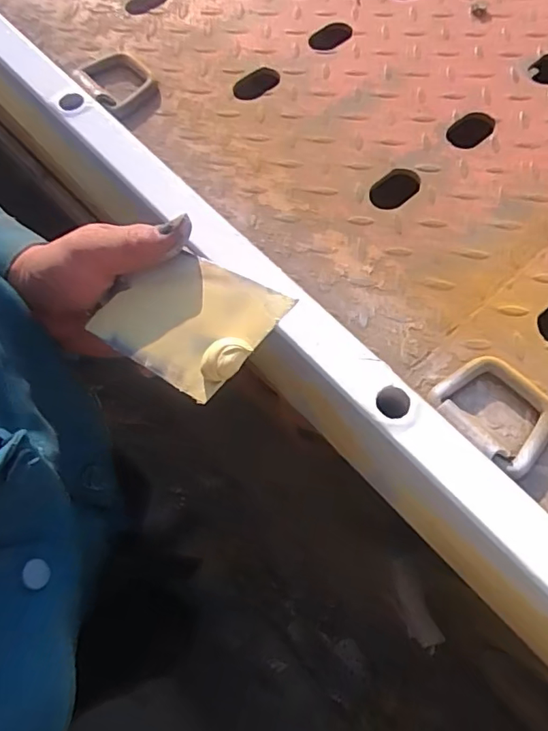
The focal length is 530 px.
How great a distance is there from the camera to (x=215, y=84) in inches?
22.42

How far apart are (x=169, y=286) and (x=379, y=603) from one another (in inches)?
50.05

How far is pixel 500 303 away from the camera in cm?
44.5

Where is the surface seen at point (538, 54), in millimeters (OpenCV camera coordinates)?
(284, -334, 568)

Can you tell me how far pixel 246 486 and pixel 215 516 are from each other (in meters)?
0.117

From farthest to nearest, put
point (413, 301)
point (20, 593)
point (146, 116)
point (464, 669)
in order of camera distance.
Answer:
1. point (464, 669)
2. point (146, 116)
3. point (413, 301)
4. point (20, 593)

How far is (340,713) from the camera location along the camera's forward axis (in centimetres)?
125.6

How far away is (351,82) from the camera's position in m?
0.564

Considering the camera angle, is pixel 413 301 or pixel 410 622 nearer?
pixel 413 301

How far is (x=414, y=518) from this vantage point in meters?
0.419

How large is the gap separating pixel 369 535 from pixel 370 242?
1099 millimetres

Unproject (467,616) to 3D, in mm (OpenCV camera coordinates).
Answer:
(462, 601, 1267)

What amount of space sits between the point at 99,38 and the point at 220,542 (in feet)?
3.820

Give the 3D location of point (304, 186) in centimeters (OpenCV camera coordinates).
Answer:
(2.9, -17.1, 50.4)

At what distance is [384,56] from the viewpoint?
0.578m

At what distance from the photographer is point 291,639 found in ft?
4.412

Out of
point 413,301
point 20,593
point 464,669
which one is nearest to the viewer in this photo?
point 20,593

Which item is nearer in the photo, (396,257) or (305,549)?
(396,257)

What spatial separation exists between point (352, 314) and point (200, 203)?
0.513ft

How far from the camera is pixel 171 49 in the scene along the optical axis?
1.960 ft

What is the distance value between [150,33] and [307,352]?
0.473 meters

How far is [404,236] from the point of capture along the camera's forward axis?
0.477 metres

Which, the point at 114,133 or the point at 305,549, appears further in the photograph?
the point at 305,549
